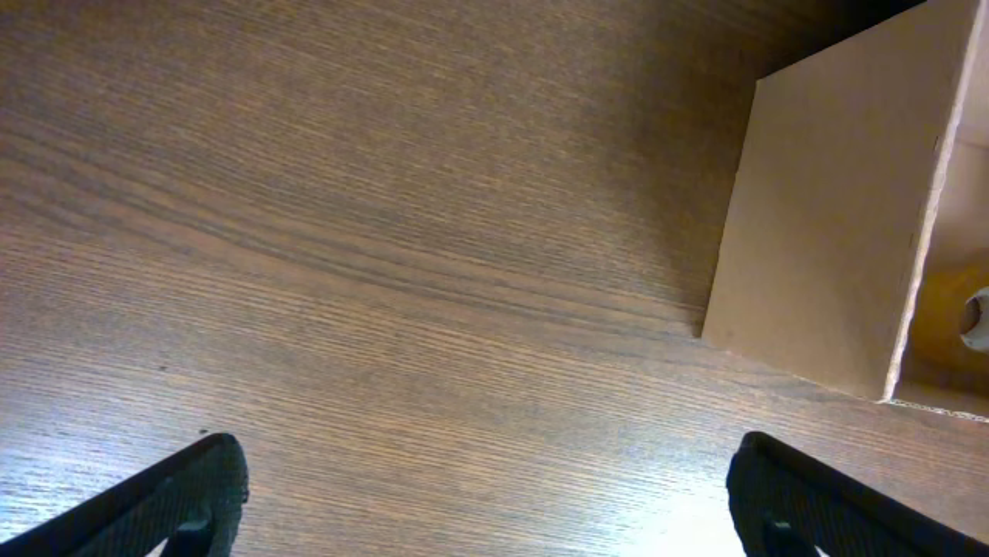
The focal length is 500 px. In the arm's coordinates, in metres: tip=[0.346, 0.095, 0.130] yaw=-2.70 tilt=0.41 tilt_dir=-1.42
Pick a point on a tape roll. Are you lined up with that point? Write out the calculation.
Tape roll: pixel (949, 331)
Where the gripper would land: (456, 333)
Gap right in the picture ~ 0.265 m
Gap up in the picture ~ -0.003 m
Picture right, in the arm's axes = (cos(yaw), sin(yaw)) = (cos(-2.70), sin(-2.70)) = (-0.904, -0.427)
Picture up, in the arm's axes = (-sin(yaw), cos(yaw)) = (0.427, -0.904)
Move = gap right * picture right + gap up * picture up = 0.265 * (-0.904, -0.427) + (-0.003) * (0.427, -0.904) = (-0.241, -0.110) m
New position = tip + move = (0.346, 0.095) + (-0.241, -0.110) = (0.105, -0.015) m
Distance to move = sqrt((-0.241)**2 + (-0.110)**2) = 0.265 m
Lined up (within 0.02 m)? 0.265 >= 0.02, so no
